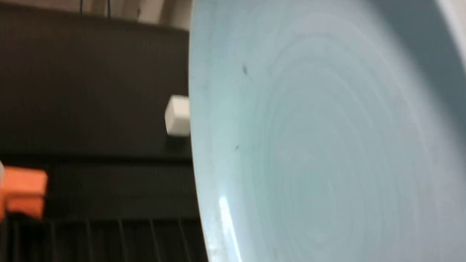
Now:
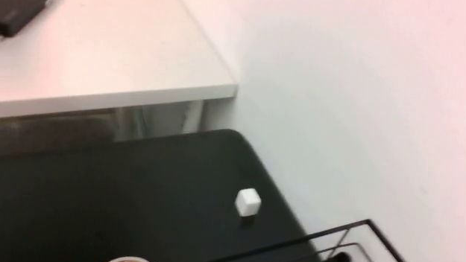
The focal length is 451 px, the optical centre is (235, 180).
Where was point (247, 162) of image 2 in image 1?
hidden
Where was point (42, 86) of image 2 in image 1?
out of view
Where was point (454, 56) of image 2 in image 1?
out of view
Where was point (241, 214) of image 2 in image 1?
[167, 130]
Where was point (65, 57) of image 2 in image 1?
out of view
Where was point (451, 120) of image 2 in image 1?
out of view
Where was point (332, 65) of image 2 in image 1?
out of view
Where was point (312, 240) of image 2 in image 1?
hidden
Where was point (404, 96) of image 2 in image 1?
out of view
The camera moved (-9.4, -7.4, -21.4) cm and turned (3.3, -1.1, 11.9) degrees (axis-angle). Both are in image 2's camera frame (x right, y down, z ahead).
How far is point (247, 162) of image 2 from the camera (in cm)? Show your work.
In image 1: hidden, so can't triangulate
Depth: about 87.7 cm
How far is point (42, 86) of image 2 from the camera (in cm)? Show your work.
In image 1: out of view, so can't triangulate
Depth: about 86.3 cm
